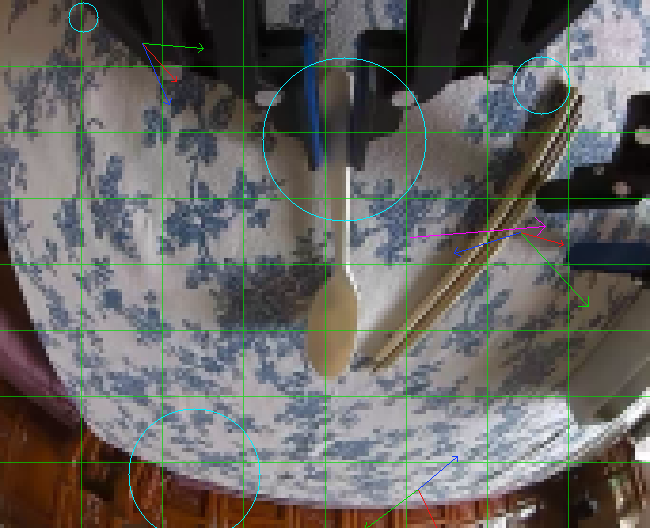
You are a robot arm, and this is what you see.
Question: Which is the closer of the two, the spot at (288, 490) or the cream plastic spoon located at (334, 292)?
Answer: the cream plastic spoon located at (334, 292)

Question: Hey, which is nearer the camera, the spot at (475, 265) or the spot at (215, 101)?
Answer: the spot at (215, 101)

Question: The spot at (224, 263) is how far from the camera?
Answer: 0.159 meters

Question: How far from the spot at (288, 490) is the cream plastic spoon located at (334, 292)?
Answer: 0.439 meters

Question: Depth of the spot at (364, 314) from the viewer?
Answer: 0.176 meters

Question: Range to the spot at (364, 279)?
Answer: 0.162 meters

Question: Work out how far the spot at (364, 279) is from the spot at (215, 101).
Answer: 0.112 meters

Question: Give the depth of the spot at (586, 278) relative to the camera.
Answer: 0.163 meters

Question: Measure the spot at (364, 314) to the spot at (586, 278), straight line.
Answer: 0.161 meters

